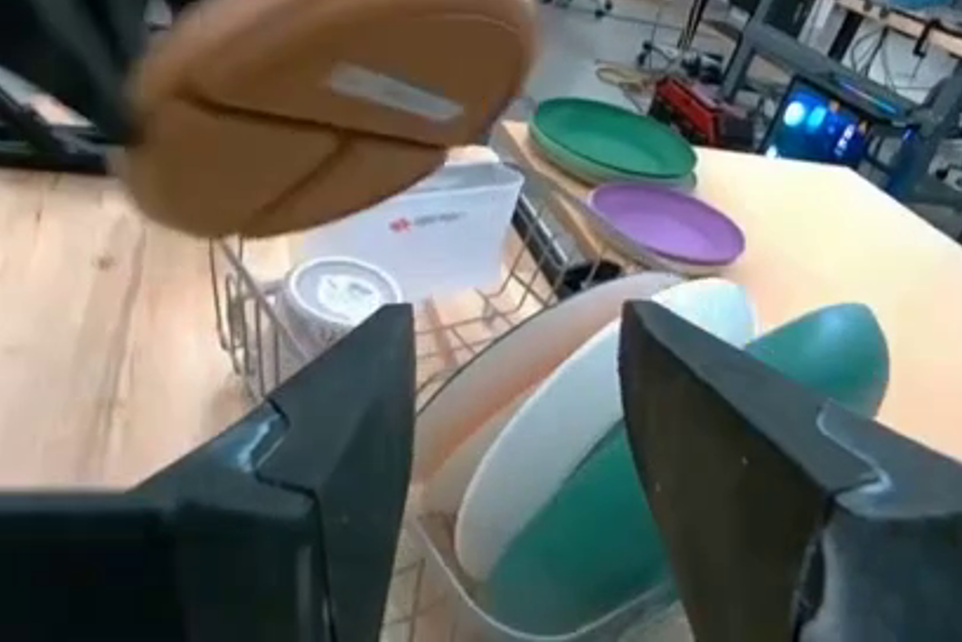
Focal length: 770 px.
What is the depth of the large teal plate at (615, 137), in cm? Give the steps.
Physical size: about 23.8 cm
Edge pixels: (538, 112), (691, 163)
Size in pixels = sqrt((691 - 538)^2 + (163 - 112)^2) = 161 px
Depth = focal length * physical size / size in pixels = 770 * 23.8 / 161 = 113.8 cm
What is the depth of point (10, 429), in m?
0.50
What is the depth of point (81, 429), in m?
0.51
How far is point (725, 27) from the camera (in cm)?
349.5
